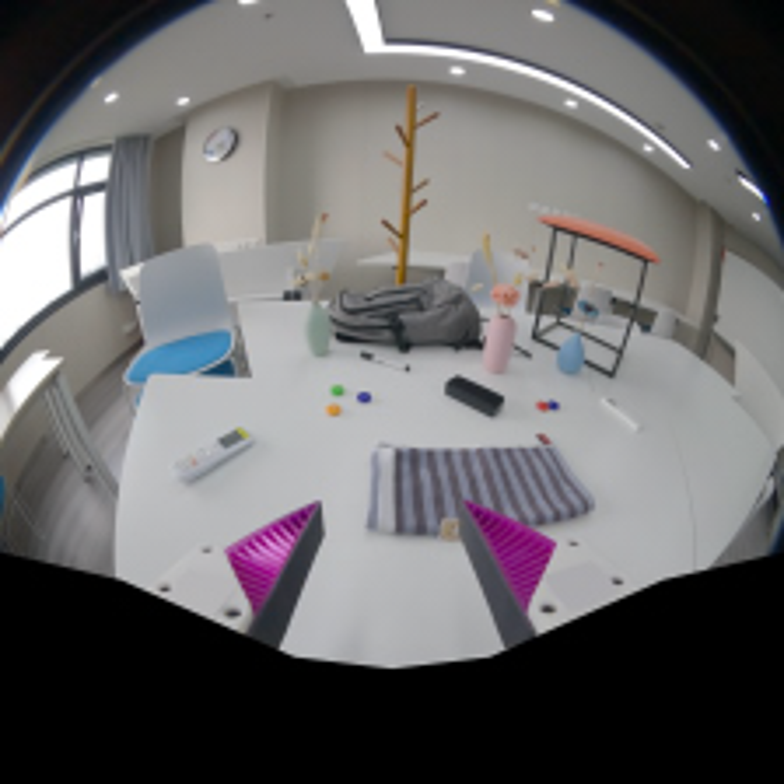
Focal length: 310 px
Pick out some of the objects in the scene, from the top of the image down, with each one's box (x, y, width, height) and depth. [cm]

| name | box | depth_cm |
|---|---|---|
| white chair | [220, 238, 126, 63] | 150.3 |
| white chair | [122, 245, 112, 143] | 98.5 |
| white chair | [466, 248, 62, 60] | 172.4 |
| gray backpack | [329, 280, 151, 70] | 84.2 |
| green vase | [304, 301, 28, 56] | 76.6 |
| pink vase | [483, 315, 35, 59] | 72.3 |
| blue vase | [556, 332, 28, 42] | 78.9 |
| black case | [444, 374, 60, 42] | 64.9 |
| white remote control | [175, 427, 77, 56] | 48.4 |
| striped cloth | [368, 444, 227, 92] | 44.0 |

